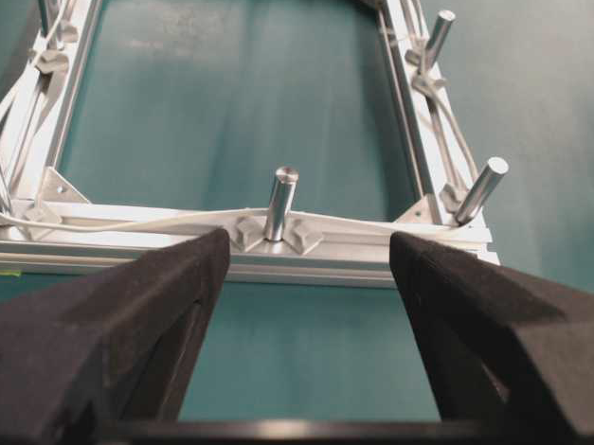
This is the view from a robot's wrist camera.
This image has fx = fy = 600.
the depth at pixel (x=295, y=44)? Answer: Approx. 51.7 cm
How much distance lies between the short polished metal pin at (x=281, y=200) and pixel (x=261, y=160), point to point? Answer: Approx. 11.3 cm
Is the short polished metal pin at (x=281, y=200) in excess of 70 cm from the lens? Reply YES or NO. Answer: NO
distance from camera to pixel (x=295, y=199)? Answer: Approx. 41.1 cm
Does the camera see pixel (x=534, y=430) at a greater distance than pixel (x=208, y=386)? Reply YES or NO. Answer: NO
